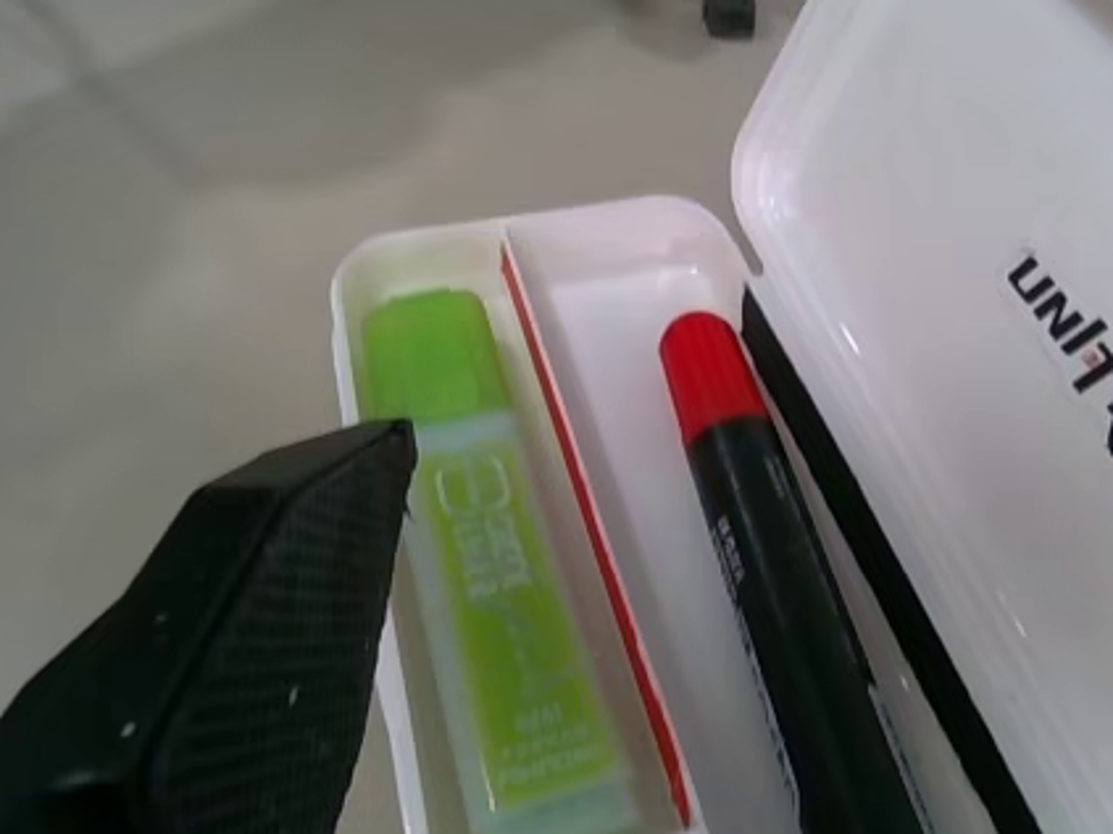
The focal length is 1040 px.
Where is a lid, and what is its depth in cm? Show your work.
Position in the image: (432, 356)
Opposite edges: (366, 372), (495, 346)
Size in the image = √((495 - 366)² + (372 - 346)²) = 132 px
True size ≈ 2.6 cm
Distance from the camera = focal length × true size / size in the image = 1040 × 2.6 / 132 = 20.5 cm
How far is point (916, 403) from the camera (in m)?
0.184
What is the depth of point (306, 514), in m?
0.075
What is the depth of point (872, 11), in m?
0.196
